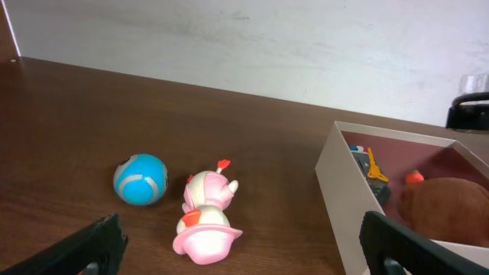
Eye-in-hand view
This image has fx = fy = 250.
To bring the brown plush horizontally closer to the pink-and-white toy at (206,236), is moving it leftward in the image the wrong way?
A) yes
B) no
B) no

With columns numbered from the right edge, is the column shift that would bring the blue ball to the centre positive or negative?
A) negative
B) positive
A) negative

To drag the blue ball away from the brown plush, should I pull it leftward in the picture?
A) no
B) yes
B) yes

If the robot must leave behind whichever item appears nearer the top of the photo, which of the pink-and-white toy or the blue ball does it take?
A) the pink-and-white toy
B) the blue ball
A) the pink-and-white toy

